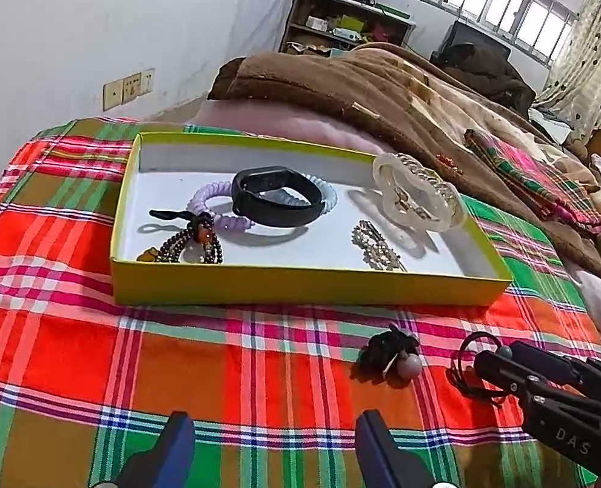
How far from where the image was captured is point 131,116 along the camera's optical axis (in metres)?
1.153

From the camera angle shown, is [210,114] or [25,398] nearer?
[25,398]

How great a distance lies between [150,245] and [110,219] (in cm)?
4.0

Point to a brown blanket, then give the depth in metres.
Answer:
(399,88), 0.715 metres

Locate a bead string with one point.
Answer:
(187, 246)

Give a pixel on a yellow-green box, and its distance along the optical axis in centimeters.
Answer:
(308,283), 20.3 centimeters

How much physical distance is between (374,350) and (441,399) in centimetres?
5.3

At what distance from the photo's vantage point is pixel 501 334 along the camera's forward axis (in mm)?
255

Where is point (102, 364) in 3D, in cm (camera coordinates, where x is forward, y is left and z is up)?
(15.3, 9.5, -5.4)

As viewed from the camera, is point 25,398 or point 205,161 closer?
point 25,398

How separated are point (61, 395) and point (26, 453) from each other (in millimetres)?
33

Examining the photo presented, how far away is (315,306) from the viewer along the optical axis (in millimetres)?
220

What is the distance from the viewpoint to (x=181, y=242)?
21.9cm

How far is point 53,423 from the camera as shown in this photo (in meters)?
0.124

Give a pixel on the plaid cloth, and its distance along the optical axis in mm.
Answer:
[66, 391], 137 mm

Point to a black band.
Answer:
[275,195]

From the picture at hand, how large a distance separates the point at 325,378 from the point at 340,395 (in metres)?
0.012

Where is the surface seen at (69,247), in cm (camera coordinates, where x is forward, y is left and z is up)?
(20.0, 14.2, 0.4)

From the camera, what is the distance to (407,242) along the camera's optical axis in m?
0.301

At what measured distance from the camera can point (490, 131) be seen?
102.2cm

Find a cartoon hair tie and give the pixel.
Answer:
(390, 357)

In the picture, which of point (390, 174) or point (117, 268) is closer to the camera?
point (117, 268)

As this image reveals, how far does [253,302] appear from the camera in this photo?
206 millimetres
